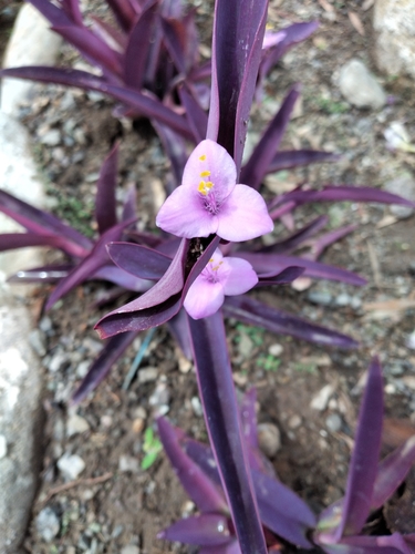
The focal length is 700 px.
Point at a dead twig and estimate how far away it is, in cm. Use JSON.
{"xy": [75, 484], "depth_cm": 45.1}
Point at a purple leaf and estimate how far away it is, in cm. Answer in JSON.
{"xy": [364, 455], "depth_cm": 37.0}
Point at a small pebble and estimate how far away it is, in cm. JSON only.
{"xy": [269, 439], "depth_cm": 44.9}
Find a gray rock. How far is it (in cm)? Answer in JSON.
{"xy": [361, 85], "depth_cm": 58.3}
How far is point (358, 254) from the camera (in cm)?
52.6
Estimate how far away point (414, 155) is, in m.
0.562
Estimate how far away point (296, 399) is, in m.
0.469
